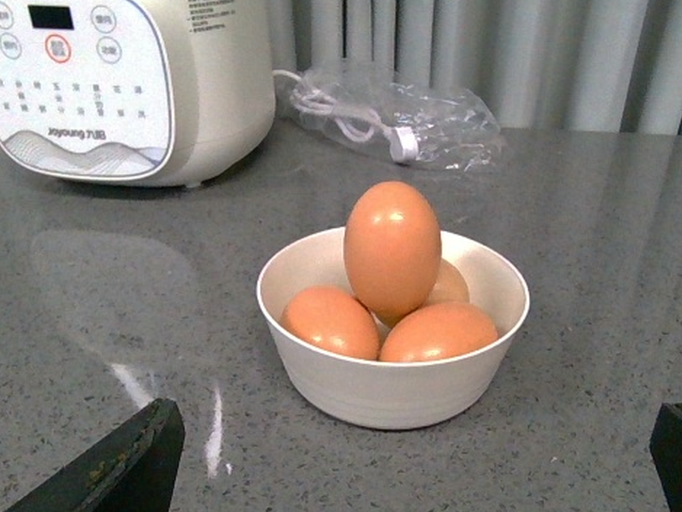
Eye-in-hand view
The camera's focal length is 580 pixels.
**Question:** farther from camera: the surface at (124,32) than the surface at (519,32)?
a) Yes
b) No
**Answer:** b

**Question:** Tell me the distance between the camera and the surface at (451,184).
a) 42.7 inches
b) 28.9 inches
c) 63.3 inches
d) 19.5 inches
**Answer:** d

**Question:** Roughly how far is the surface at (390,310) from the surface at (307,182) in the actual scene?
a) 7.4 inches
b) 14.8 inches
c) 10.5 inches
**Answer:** c

